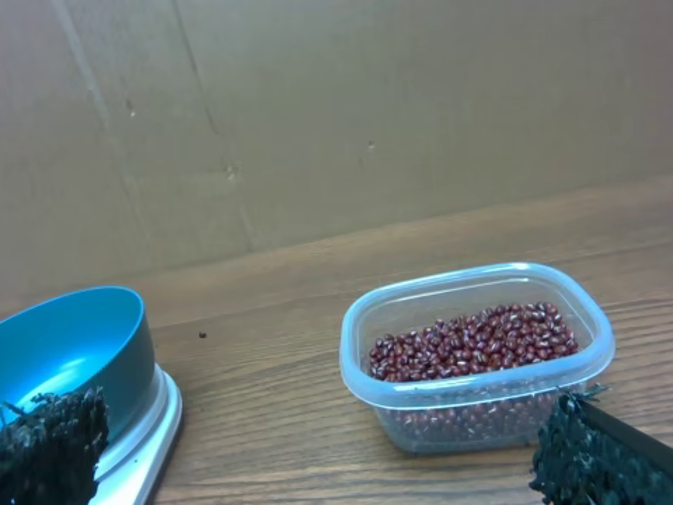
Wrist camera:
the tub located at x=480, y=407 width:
153 millimeters
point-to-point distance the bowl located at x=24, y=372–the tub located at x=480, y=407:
358 millimeters
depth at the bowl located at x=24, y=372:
374 millimeters
